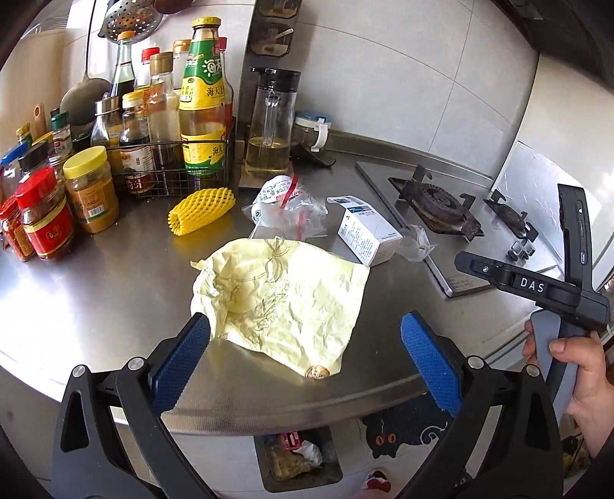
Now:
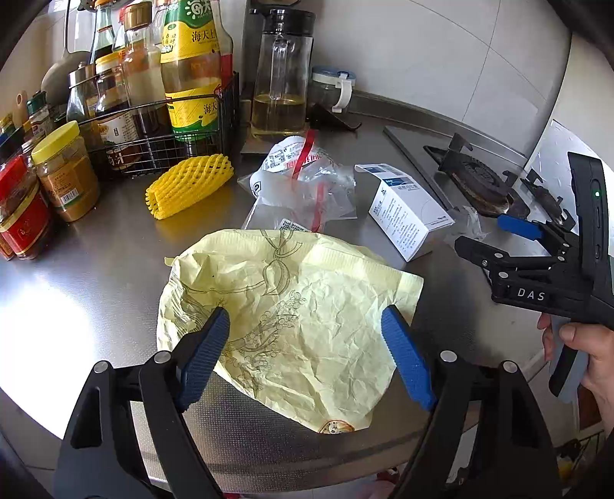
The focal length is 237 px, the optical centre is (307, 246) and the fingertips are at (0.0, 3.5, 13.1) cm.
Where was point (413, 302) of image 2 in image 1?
[362, 282]
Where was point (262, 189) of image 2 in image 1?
[261, 215]
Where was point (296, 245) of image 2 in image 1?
[286, 249]
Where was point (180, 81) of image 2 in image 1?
[194, 126]
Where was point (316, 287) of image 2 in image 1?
[299, 275]
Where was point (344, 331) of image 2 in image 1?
[318, 303]
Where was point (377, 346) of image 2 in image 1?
[341, 312]
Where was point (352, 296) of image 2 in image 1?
[323, 279]
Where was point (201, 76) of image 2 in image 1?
[208, 120]
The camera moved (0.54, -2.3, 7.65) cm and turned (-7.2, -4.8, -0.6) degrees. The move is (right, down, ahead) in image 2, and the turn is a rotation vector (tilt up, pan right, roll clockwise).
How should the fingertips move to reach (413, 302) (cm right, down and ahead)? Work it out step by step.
Match in image 1: (362, 282)
Lens distortion: small
With the camera's turn undone = (362, 282) rotated by (7.2, 4.8, 0.6) degrees = (382, 253)
Shift in y = 253 - 302 = -49 px
Pixels from centre = 253 - 246 = 7 px
Depth = (focal length * move down - pixels from centre * move ahead) / shift = (237 * (-2.3) - 7 * 7.65) / (-49) = (-545.1 - 53.55) / (-49) = -598.65 / (-49) = 12.2 cm
Right of the camera ~ 6.0 cm
Down from the camera ~ 3.1 cm
From the fingertips = (right, down, depth) - fingertips = (6.0, 3.1, 12.2) - (0.0, 3.5, 13.1) = (6.0, -0.4, -0.9) cm
If I closed now, would that point be between the fingertips? no
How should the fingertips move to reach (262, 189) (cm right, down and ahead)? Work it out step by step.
Match in image 1: (261, 215)
Lens distortion: small
With the camera's turn undone = (261, 215) rotated by (7.2, 4.8, 0.6) degrees = (281, 184)
Shift in x = 281 - 262 = 19 px
Pixels from centre = 281 - 307 = -26 px
Depth = (focal length * move right - pixels from centre * move ahead) / shift = (237 * 0.54 - (-26) * 7.65) / 19 = (127.98 - (-198.9)) / 19 = 326.88 / 19 = 17.2 cm
Right of the camera ~ -3.4 cm
Down from the camera ~ -4.4 cm
From the fingertips = (right, down, depth) - fingertips = (-3.4, -4.4, 17.2) - (0.0, 3.5, 13.1) = (-3.4, -7.9, 4.1) cm
If I closed now, would that point be between the fingertips? no
